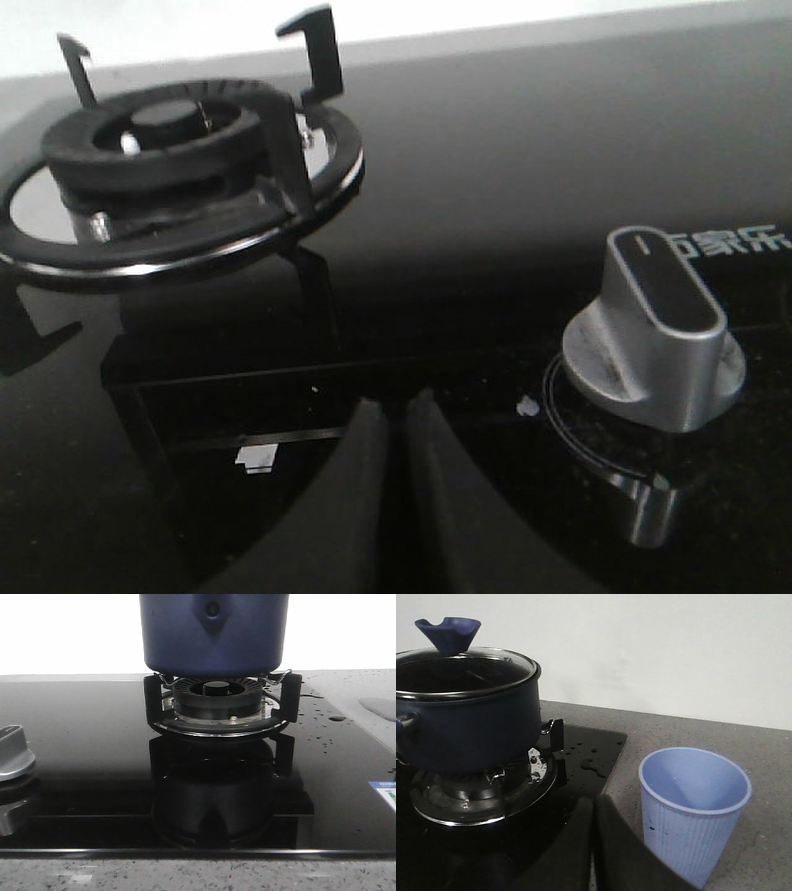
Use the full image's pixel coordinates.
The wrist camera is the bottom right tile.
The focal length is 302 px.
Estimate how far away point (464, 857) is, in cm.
29.3
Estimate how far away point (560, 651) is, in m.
0.582
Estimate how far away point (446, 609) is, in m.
0.601
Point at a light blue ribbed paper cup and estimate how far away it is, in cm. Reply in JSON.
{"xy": [693, 810], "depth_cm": 20.8}
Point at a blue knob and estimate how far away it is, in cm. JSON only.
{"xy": [448, 634], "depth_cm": 30.7}
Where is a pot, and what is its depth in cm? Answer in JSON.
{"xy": [464, 726], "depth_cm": 28.6}
